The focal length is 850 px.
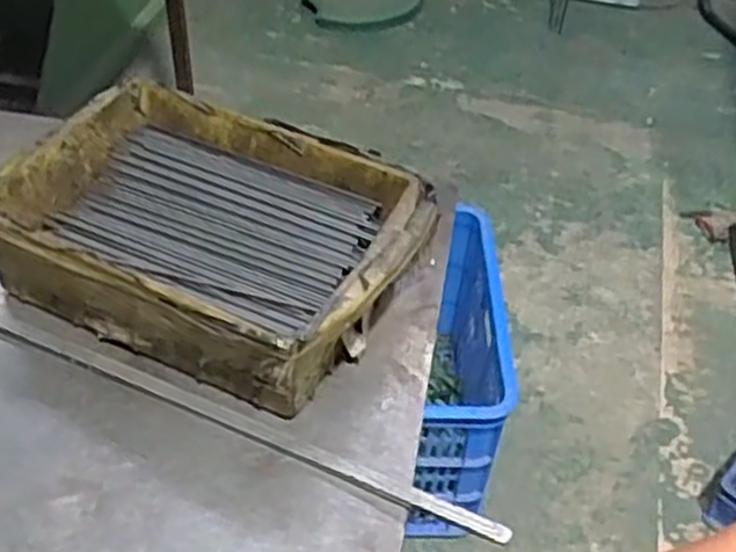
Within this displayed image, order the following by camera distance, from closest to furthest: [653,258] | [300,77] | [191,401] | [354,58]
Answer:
1. [191,401]
2. [653,258]
3. [300,77]
4. [354,58]

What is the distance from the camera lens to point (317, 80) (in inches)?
77.76

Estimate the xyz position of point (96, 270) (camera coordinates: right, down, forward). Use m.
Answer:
(-0.156, -0.003, 0.494)

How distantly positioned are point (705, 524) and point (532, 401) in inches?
12.61

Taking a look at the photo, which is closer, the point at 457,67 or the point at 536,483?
the point at 536,483

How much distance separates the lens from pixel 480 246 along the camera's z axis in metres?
1.301

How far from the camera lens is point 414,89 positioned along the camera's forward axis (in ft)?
6.688

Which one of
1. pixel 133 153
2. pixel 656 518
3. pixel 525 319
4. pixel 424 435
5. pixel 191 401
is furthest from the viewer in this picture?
pixel 525 319

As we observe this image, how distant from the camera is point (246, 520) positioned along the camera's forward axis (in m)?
0.468

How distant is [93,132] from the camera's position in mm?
603

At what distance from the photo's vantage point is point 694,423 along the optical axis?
54.86 inches

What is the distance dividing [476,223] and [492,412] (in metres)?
0.365

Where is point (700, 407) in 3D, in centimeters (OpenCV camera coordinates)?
(55.6, 22.0, 141.5)

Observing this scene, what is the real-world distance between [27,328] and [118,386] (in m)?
0.077

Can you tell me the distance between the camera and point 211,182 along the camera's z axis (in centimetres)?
59.6

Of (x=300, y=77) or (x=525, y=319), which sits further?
(x=300, y=77)

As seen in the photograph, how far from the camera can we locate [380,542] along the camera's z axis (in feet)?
1.533

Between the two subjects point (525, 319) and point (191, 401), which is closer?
point (191, 401)

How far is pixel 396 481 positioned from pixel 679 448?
100.3 cm

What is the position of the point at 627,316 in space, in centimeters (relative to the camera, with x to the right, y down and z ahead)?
(47.9, 7.4, 156.5)

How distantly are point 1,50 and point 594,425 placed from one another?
4.955 feet

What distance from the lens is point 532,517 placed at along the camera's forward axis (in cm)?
125.6

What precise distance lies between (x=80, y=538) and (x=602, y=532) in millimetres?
958
